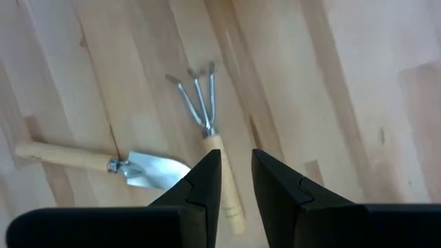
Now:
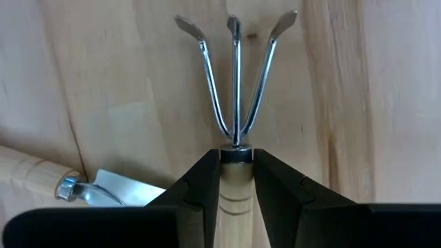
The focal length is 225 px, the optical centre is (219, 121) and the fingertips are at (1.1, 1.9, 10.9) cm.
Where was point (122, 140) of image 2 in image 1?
[141, 135]
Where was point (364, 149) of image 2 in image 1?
[269, 123]
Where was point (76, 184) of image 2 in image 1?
[117, 162]
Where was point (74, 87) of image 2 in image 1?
[112, 109]
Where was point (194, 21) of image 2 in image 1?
[174, 74]
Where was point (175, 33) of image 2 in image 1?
[165, 81]
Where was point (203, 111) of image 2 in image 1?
[183, 114]
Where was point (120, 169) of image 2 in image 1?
[141, 150]
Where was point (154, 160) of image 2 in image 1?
[159, 144]
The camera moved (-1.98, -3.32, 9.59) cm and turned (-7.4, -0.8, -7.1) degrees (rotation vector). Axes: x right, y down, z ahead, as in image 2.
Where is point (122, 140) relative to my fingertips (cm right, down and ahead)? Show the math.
Same point in image 1: (141, 135)
Lens distortion: small
Without the rotation = (141, 135) rotated by (7.4, 0.8, 7.1) degrees = (145, 96)
Shift in y = 96 - 140 = -44 px
Pixels from centre = 96 - 121 = -25 px
Depth = (focal length · move down - pixels from centre · move ahead) / shift = (225 · (-3.32) - (-25) · 9.59) / (-44) = (-747 - (-239.75)) / (-44) = -507.25 / (-44) = 11.5 cm
Right of the camera = (x - centre x) · depth / focal length = (122 - 219) · 11.5 / 225 = -5.0 cm
Down from the camera = (y - centre y) · depth / focal length = (140 - 121) · 11.5 / 225 = 1.0 cm
Offset = (right, down, depth) - fingertips = (-5.0, 1.0, 11.5) - (1.1, 1.9, 10.9) = (-6.1, -0.9, 0.6) cm
Would the fingertips close on that exact spot? no
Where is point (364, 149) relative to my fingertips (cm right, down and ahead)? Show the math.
Same point in image 1: (269, 123)
Lens distortion: small
Without the rotation = (269, 123) rotated by (7.4, 0.8, 7.1) degrees = (274, 100)
Shift in x = 274 - 364 = -90 px
Pixels from centre = 274 - 219 = 55 px
Depth = (focal length · move right - pixels from centre · move ahead) / shift = (225 · (-1.98) - 55 · 9.59) / (-90) = (-445.5 - 527.45) / (-90) = -972.95 / (-90) = 10.8 cm
Right of the camera ≈ 7.1 cm
Down from the camera ≈ 1.4 cm
Offset = (right, down, depth) - fingertips = (7.1, 1.4, 10.8) - (1.1, 1.9, 10.9) = (6.0, -0.5, -0.1) cm
Would the fingertips close on that exact spot? no
